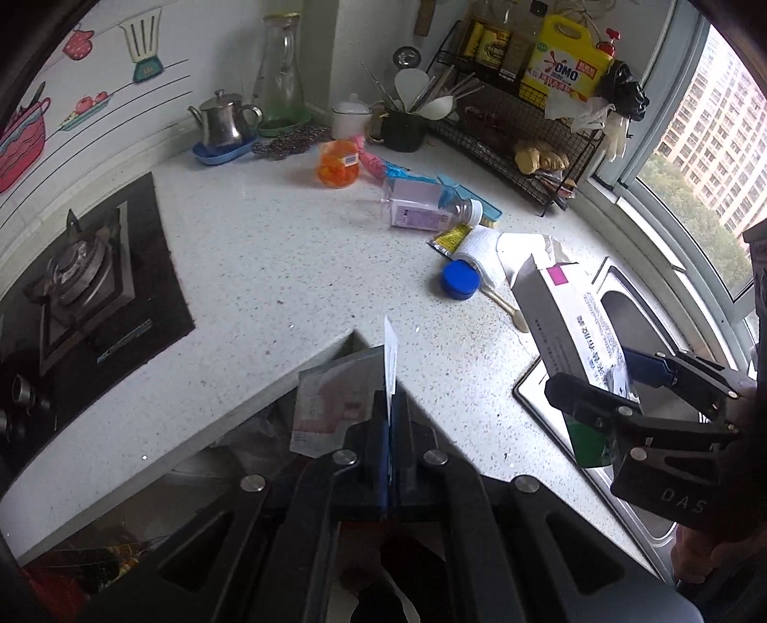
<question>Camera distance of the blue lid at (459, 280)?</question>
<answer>Roughly 31.7 cm</answer>
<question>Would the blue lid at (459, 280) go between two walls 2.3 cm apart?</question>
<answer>Nope</answer>
